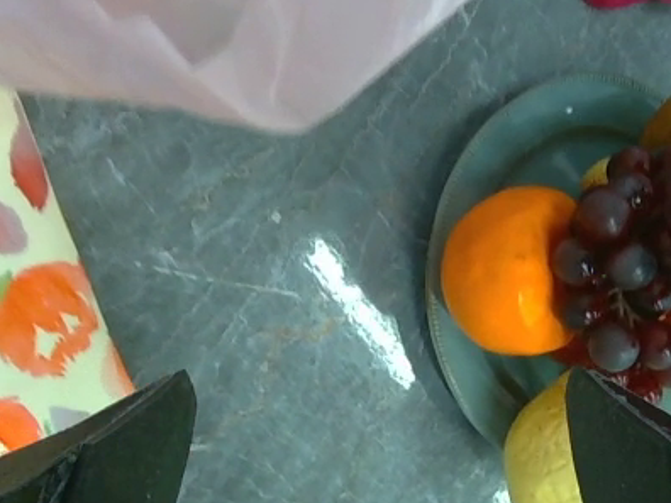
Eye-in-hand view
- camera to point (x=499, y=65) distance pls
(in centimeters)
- approx. 35.7 cm
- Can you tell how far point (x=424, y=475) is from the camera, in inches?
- approx. 13.8 in
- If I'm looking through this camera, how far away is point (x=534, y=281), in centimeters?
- approx. 27.2 cm
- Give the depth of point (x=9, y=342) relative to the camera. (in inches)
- approx. 10.0 in
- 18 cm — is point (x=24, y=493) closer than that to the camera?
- yes
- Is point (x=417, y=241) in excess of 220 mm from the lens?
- yes
